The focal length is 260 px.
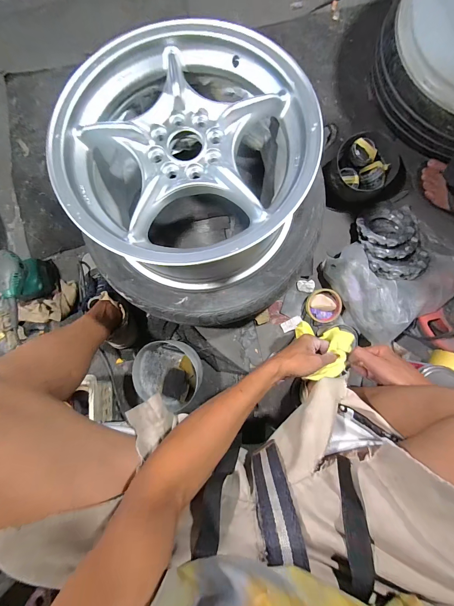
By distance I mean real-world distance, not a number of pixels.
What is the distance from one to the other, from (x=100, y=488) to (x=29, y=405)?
0.413ft

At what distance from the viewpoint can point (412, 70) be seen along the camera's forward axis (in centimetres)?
61.2

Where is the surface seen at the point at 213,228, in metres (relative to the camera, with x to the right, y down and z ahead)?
(-0.036, -0.207, 0.733)

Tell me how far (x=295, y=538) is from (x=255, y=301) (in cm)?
36.6

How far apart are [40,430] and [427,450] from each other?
42.3 cm

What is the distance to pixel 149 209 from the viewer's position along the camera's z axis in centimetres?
39.2

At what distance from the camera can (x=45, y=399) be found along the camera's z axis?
31.0 cm

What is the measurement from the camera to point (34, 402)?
29.3cm

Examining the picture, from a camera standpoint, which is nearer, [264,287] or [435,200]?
[264,287]

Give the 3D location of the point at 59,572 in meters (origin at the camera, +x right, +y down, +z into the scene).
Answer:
(-0.161, 0.259, 0.254)

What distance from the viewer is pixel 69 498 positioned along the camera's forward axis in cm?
28.3

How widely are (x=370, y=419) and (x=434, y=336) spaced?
394 millimetres

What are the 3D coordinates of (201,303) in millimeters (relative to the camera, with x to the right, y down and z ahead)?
(-52, 0, 540)

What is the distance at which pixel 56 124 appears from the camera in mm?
399

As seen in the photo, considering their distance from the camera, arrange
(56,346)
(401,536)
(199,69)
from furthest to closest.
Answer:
(199,69) > (56,346) > (401,536)

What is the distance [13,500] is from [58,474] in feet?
0.129

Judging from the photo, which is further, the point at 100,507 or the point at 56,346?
the point at 56,346

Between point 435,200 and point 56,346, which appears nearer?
point 56,346

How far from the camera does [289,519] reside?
28.3cm

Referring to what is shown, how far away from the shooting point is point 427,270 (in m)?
0.620

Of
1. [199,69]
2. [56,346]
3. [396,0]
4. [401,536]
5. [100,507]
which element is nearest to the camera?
[401,536]

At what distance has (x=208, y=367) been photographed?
2.215ft

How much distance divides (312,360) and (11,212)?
904 millimetres
